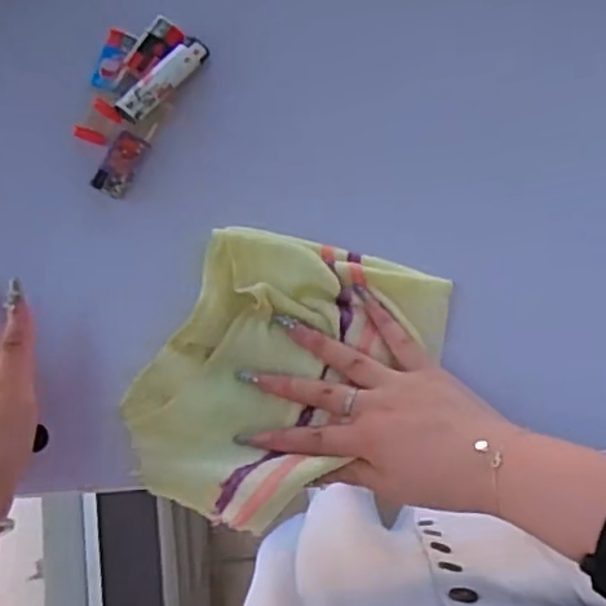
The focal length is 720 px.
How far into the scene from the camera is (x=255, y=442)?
1.589 feet

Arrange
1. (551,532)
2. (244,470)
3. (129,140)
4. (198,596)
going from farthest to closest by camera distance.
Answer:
1. (198,596)
2. (129,140)
3. (244,470)
4. (551,532)

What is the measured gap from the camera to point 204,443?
48.7 cm

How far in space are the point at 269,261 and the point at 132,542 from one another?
2.412 feet

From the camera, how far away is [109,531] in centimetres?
106.4

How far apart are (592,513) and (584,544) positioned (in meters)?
0.017

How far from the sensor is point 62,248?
915 millimetres

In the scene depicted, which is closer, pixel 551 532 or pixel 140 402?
pixel 551 532

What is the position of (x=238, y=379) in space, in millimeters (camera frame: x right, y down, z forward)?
(-43, 51, 491)

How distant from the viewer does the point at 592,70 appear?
2.886ft

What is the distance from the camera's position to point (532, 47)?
88.5 centimetres

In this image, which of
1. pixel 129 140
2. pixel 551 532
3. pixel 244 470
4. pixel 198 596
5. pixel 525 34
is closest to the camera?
pixel 551 532

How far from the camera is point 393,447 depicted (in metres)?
0.444

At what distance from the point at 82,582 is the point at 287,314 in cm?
73.8

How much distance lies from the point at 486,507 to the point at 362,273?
0.176 m

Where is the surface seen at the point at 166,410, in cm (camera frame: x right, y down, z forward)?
(-9.0, 7.1, 48.6)

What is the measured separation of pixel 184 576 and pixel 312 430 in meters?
0.738

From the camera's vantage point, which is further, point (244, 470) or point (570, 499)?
point (244, 470)

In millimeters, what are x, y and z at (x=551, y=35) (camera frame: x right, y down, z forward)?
(305, -328, 874)

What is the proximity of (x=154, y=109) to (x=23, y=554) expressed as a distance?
80.3 cm

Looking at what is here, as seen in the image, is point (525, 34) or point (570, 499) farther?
point (525, 34)

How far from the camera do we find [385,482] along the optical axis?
44.9 centimetres

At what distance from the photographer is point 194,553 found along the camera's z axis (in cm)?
111.5
